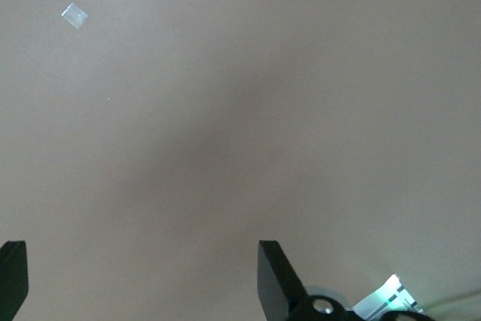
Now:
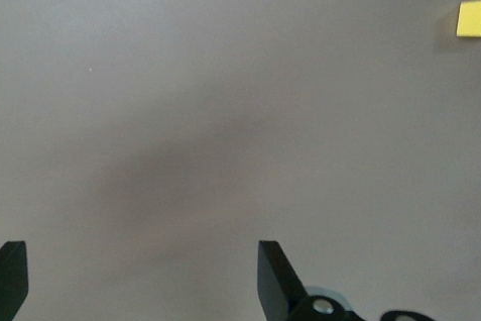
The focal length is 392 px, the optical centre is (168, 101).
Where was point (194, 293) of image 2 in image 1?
hidden
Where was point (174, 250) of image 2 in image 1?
[255, 242]
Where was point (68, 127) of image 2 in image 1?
[108, 162]
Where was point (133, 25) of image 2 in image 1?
[133, 41]
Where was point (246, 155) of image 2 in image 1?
[289, 124]
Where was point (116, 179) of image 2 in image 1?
[172, 193]
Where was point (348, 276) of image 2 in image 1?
[437, 204]
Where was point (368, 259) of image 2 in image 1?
[451, 180]
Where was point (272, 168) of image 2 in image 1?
[320, 126]
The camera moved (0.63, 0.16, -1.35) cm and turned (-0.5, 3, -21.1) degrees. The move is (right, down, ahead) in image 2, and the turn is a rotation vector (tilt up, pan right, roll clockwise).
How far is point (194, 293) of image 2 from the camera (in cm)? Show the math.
In image 1: hidden, so can't triangulate
Depth ~ 64.6 cm
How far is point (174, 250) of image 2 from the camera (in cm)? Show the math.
In image 1: (255, 242)
Lens distortion: small
With the camera's turn undone = (255, 242) rotated by (0.5, -3, 21.1) degrees = (179, 255)
Shift in x = 179 - 174 = 5 px, too small to triangulate
Depth ~ 63.1 cm
